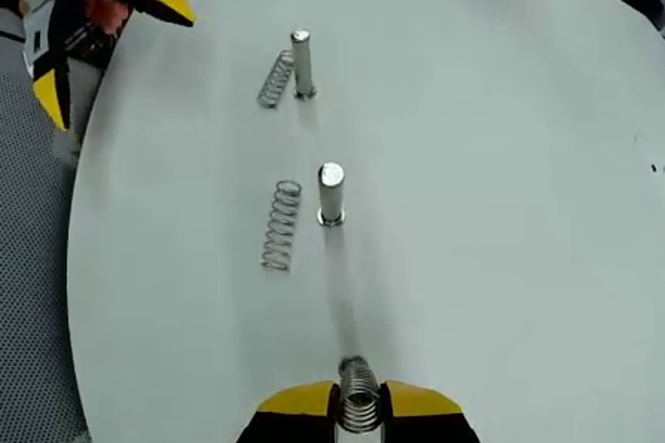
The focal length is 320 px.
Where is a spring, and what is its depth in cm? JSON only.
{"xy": [281, 223], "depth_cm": 18.8}
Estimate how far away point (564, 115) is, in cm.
22.9
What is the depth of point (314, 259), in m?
0.184
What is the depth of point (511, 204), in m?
0.200
